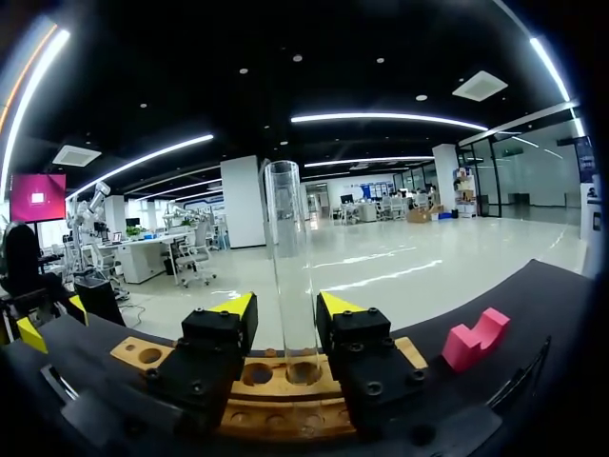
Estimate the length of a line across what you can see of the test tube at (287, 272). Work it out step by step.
Actual size ≈ 1.7 cm
Edge pixels: (275, 274), (309, 271)
Apparent size = √((309 − 275)² + (274 − 271)²) = 34 px
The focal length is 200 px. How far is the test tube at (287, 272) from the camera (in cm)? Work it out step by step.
Depth = focal length × actual size ÷ apparent size = 200 × 1.7 ÷ 34 = 10.0 cm
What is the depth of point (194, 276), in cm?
283.4
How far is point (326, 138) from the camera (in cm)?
469.0
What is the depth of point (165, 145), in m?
3.301
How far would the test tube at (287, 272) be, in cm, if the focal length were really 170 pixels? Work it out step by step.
Depth = focal length × actual size ÷ apparent size = 170 × 1.7 ÷ 34 = 8.5 cm
